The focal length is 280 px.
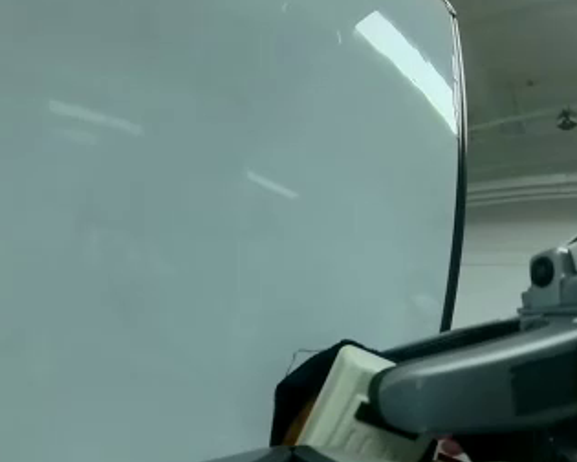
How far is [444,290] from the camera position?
0.26 metres

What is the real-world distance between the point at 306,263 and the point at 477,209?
9.613ft

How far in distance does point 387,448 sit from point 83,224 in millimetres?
158

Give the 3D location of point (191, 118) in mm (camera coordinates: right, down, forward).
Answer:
(-48, -59, 139)

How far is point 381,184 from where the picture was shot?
22.0 centimetres

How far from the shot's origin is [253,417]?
0.431ft

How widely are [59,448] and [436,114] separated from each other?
0.40 m

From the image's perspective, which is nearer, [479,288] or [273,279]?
[273,279]

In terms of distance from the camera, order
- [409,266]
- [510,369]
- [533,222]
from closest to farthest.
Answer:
[510,369], [409,266], [533,222]

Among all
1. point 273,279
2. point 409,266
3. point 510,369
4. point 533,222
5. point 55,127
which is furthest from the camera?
point 533,222

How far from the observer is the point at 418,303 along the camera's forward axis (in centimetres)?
23.1

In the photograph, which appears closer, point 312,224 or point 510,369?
point 510,369

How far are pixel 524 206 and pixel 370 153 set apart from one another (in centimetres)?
289.3

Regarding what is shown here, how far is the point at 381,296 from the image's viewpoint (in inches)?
8.09

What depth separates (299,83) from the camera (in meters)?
0.19

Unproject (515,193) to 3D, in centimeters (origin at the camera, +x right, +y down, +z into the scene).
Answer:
(203.0, -44.3, 216.7)

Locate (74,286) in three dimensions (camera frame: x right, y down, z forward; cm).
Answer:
(-8.8, 1.8, 9.5)

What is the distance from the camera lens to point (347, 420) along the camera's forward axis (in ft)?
0.30

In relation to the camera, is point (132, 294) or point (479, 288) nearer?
point (132, 294)

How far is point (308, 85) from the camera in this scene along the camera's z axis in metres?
0.19

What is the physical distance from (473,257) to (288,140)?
2690 millimetres

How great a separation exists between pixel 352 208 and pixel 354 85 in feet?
0.34

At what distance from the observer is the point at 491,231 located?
2277 mm
